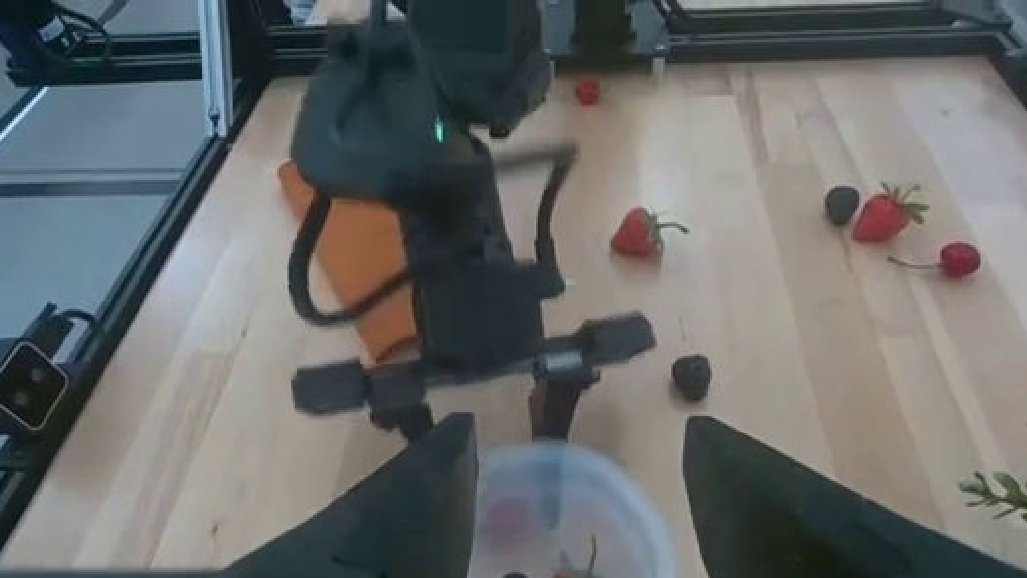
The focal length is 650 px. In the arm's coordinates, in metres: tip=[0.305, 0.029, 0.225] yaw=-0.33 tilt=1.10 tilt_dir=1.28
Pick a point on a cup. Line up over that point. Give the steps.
Cup: at (614, 539)
Going straight down, the gripper lands: below the picture
Offset right in the picture ≈ 0.019 m
Offset up in the picture ≈ 0.072 m
Picture right, in the arm's axes = (cos(yaw), sin(yaw)) = (cos(-0.33), sin(-0.33)) = (0.946, -0.324)
Picture up, in the arm's axes = (-sin(yaw), cos(yaw)) = (0.324, 0.946)
Move = offset right * picture right + offset up * picture up = 0.019 * (0.946, -0.324) + 0.072 * (0.324, 0.946) = (0.041, 0.062) m
Goal = tip + move = (0.305, 0.029) + (0.041, 0.062) = (0.346, 0.091) m
Distance to move = sqrt(0.041^2 + 0.062^2) = 0.074 m
Already lined up (within 0.02 m)? 0.074 >= 0.02, so no
